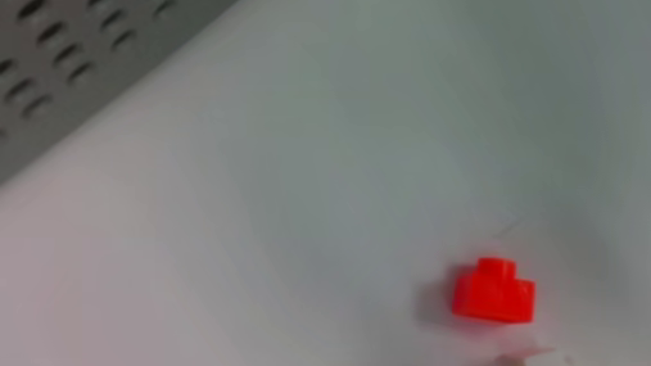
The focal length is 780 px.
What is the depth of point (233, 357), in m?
0.180
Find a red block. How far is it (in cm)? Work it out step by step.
Position in the image: (494, 293)
Endpoints: (453, 285), (535, 295)
Size in the image = sqrt((535 - 453)**2 + (295 - 285)**2) = 83 px
True size ~ 2.0 cm
Distance = focal length * true size / size in the image = 780 * 2.0 / 83 = 18.8 cm
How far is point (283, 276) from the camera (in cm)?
18.5
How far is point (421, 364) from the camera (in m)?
0.186
